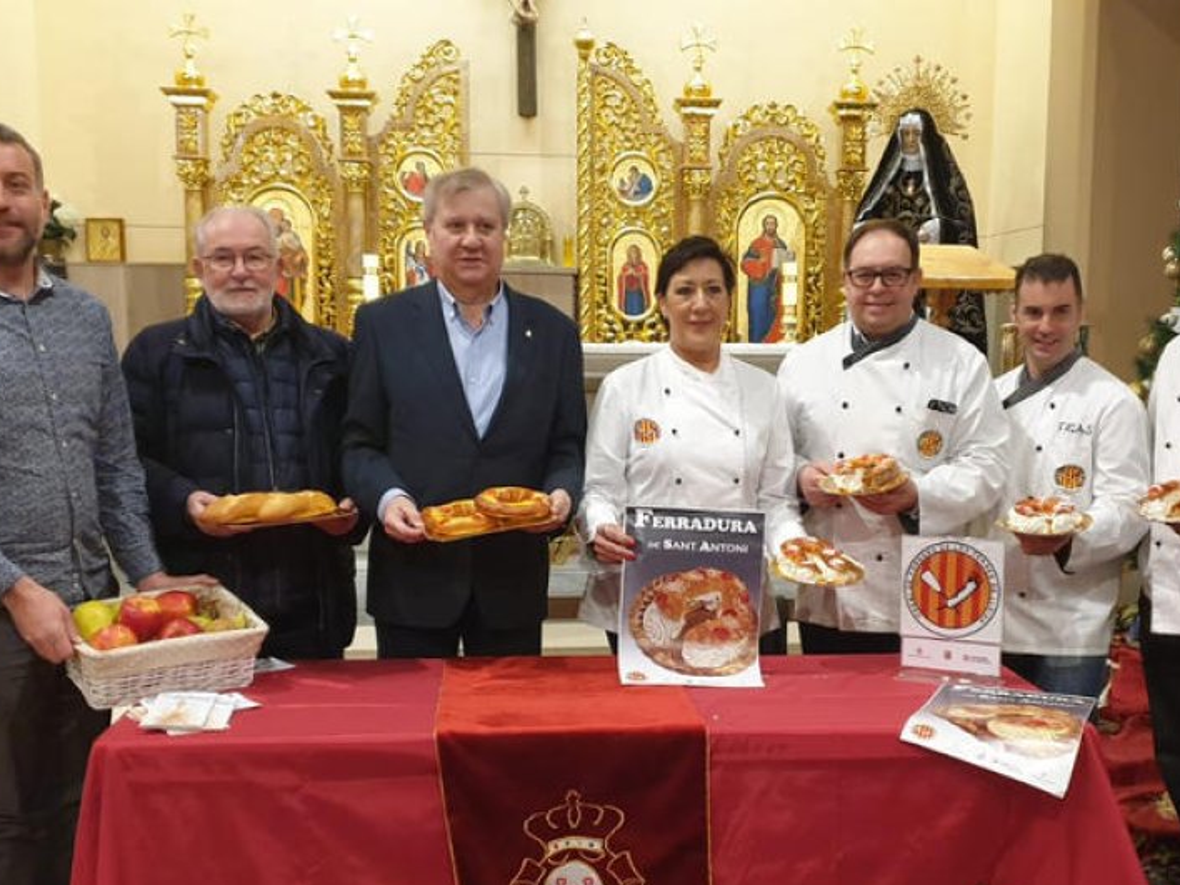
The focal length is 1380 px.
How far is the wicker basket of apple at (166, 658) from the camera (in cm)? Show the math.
Opposite edges: (66, 665), (265, 634)
True size ≈ 38.0 cm
Size in the image = sqrt((265 - 66)^2 + (665 - 634)^2) = 201 px
Depth = focal length * true size / size in the image = 1380 * 38.0 / 201 = 260.9 cm
